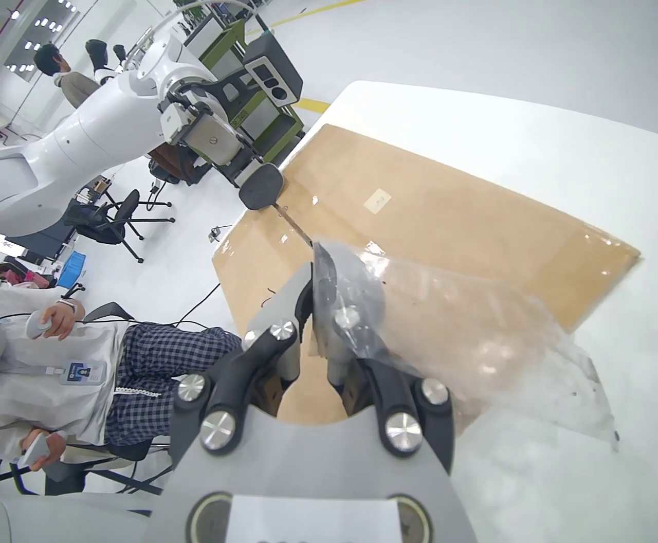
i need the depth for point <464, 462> 9.2in
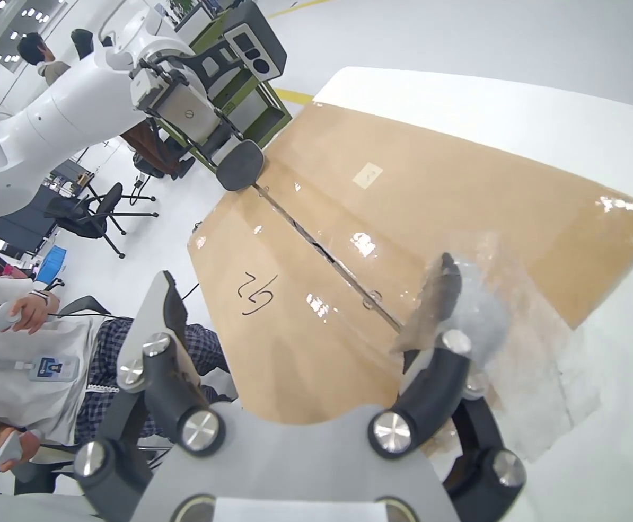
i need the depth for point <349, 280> 6.6in
